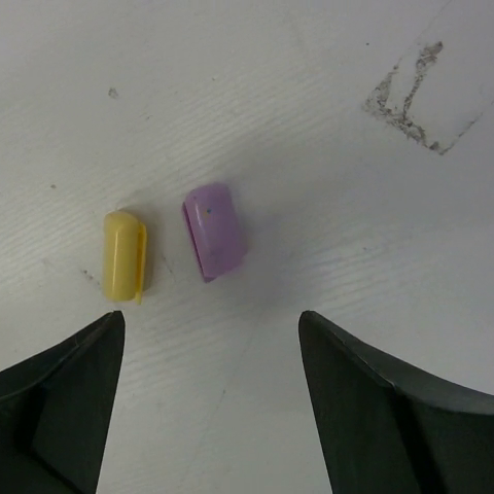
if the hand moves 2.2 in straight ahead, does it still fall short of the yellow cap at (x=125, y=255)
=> no
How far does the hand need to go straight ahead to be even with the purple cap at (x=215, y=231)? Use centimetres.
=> 4.4 cm
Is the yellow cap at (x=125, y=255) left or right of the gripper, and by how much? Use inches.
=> 1.6 in to the left
